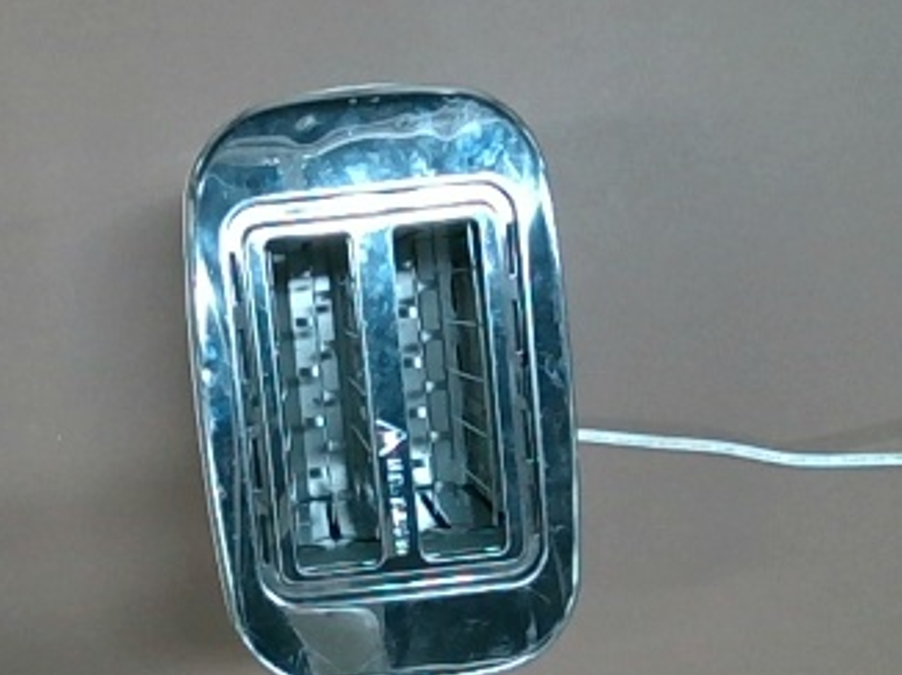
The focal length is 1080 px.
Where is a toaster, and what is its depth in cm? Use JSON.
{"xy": [380, 388], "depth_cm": 44.2}
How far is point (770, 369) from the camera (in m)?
0.62
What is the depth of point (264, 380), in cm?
43.4
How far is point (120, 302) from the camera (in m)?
0.61
